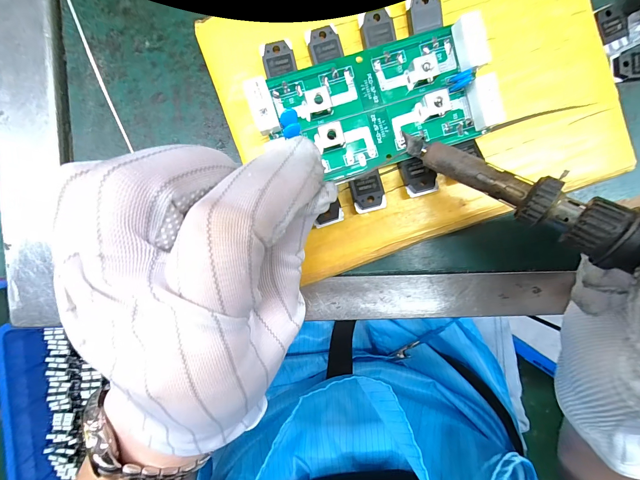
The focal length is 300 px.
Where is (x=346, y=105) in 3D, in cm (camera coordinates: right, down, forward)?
(1.2, -6.3, 14.0)

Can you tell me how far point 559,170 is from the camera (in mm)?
153

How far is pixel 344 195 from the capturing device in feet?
0.491

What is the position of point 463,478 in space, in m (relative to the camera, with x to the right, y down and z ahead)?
(0.083, 0.138, 0.172)

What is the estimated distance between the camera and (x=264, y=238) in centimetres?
8.4

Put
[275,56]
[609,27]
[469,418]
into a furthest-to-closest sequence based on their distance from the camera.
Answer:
[469,418], [609,27], [275,56]

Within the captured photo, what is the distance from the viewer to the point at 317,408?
0.252 meters

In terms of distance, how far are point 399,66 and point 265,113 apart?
6.8cm

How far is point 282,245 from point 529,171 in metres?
0.134

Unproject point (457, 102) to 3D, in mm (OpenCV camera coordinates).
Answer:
(67, -67, 143)

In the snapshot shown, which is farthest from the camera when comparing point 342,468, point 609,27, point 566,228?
point 342,468

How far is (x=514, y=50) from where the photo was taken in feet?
0.492

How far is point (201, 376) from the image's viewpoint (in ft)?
0.260

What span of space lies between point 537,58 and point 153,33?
0.200 meters

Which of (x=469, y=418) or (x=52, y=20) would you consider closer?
(x=52, y=20)

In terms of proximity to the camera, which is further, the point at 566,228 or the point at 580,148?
the point at 580,148

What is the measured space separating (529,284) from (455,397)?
0.641ft

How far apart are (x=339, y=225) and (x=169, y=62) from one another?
12.6cm

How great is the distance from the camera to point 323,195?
10.4 centimetres

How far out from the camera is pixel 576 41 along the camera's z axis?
15.2 cm

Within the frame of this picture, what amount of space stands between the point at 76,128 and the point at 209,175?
0.128m

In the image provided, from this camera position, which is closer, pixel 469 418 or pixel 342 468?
pixel 342 468

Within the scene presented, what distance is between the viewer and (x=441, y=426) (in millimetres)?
220
